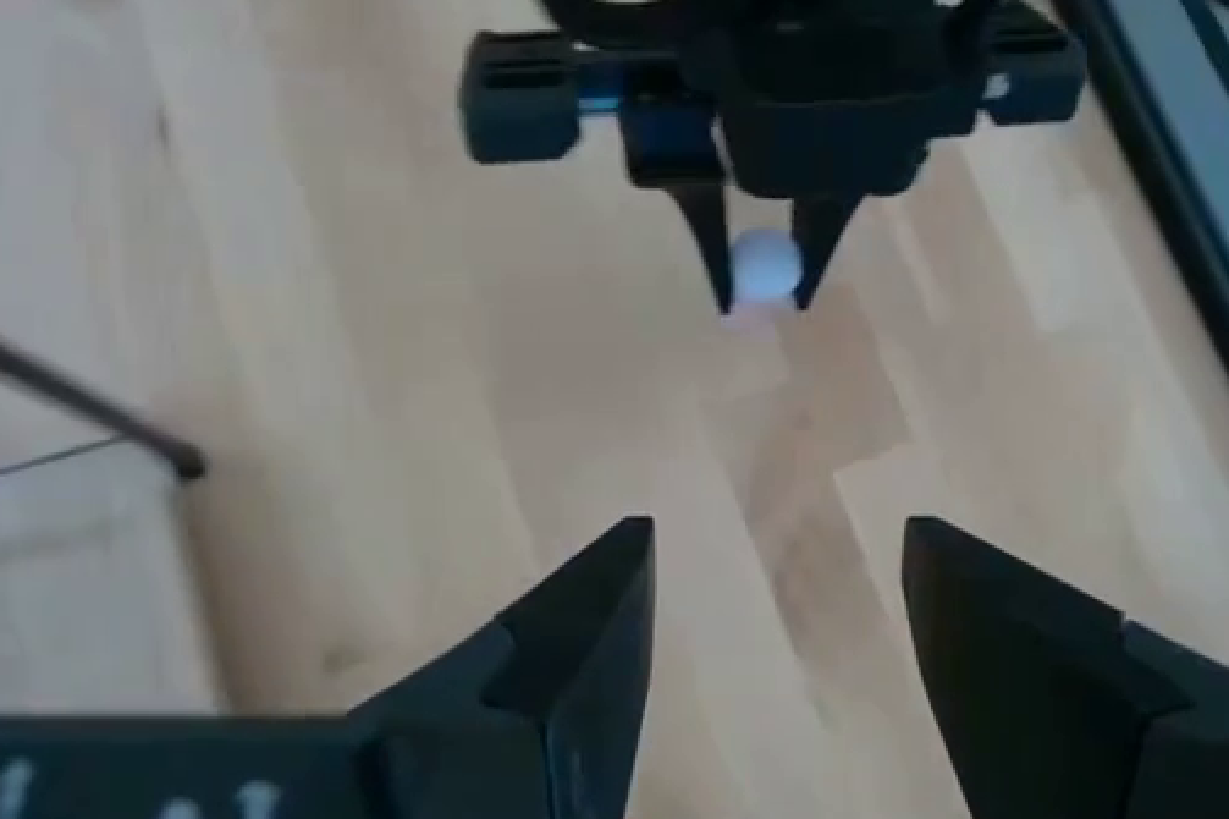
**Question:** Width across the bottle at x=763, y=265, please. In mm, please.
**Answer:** 23

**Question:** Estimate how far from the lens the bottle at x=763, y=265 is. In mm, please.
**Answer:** 282

